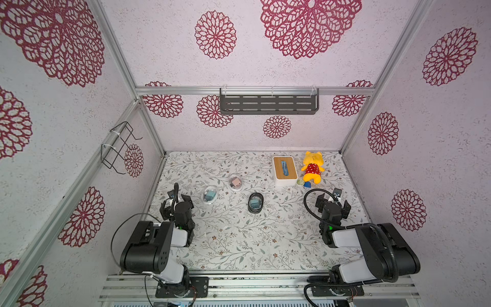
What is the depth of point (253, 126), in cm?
114.1
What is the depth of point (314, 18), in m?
0.74
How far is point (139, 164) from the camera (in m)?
1.03
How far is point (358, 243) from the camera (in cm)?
51.2
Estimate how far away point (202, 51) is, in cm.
82.6
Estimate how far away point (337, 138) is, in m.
1.21
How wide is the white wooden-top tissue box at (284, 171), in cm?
13.9
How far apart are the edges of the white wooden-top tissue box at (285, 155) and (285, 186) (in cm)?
19.4
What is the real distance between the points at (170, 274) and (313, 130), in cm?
104.0
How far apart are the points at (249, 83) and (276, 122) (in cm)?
29.2
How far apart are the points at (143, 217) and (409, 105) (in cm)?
130.8
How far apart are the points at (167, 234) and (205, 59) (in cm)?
75.2
